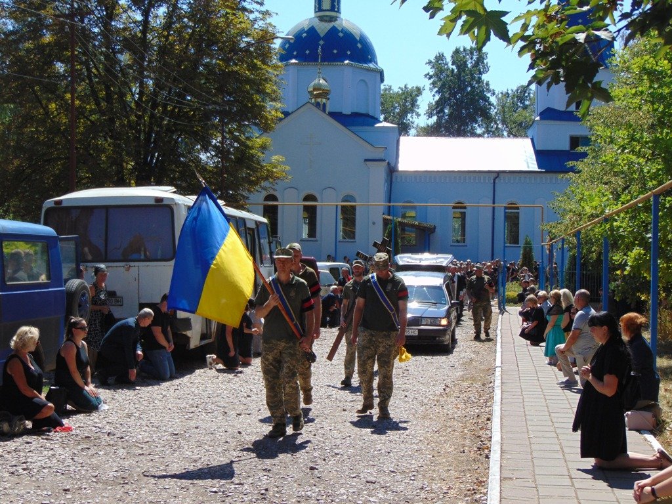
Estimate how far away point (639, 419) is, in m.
8.430
